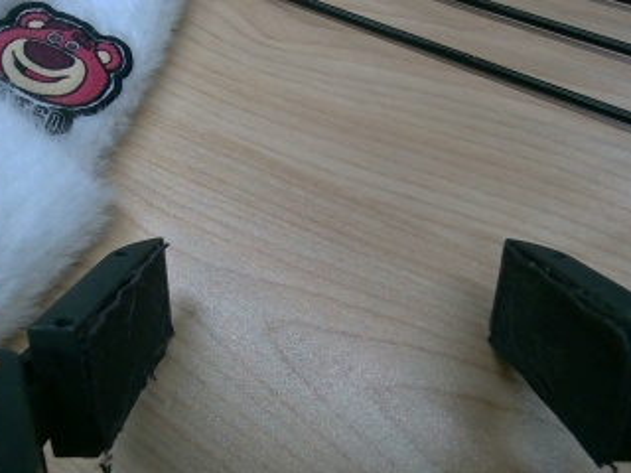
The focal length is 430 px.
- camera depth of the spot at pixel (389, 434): 0.09 m
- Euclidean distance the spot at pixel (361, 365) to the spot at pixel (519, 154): 0.08 m
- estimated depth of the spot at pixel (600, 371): 0.06 m
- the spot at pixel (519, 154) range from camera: 0.13 m
